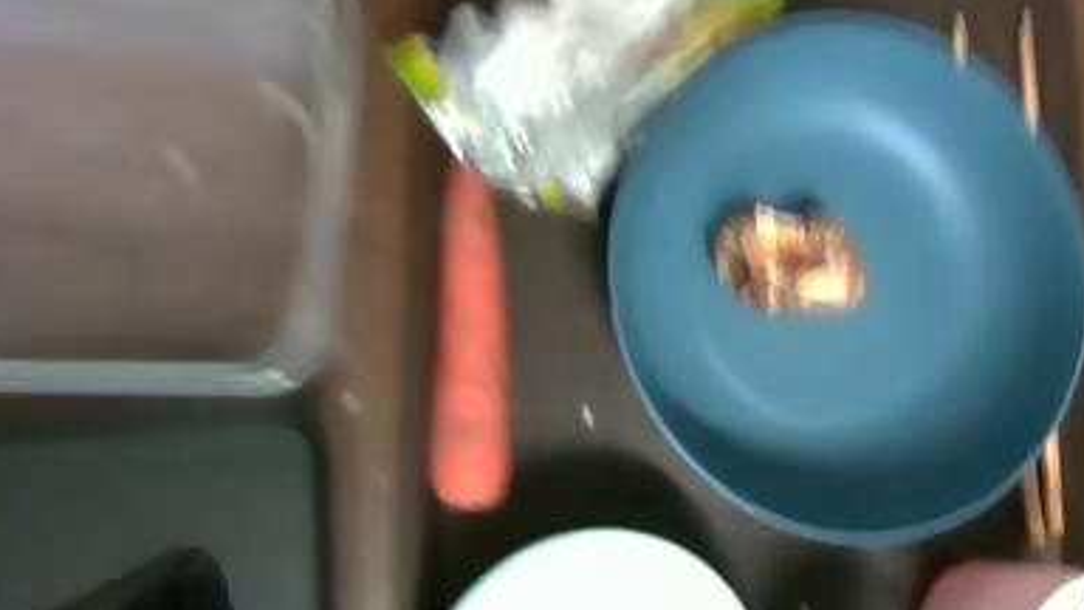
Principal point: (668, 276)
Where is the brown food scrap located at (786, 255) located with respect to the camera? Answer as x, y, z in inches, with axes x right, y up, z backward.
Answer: (1.8, 0.3, -14.6)
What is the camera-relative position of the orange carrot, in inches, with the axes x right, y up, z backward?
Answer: (-2.8, -2.0, -13.0)
